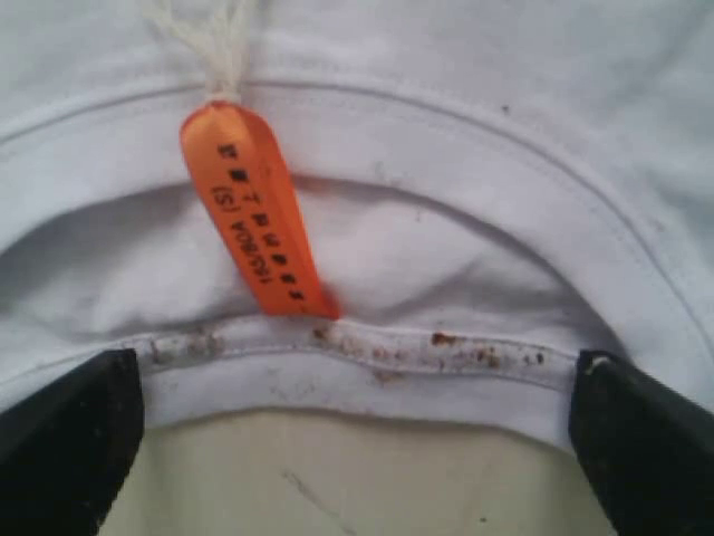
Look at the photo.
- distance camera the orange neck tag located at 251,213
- 10.7 cm
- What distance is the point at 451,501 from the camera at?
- 15.0 cm
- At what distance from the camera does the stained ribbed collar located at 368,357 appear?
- 12.9 cm
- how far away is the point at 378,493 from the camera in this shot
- 15.0 cm
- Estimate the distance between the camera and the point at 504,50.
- 11.2 cm
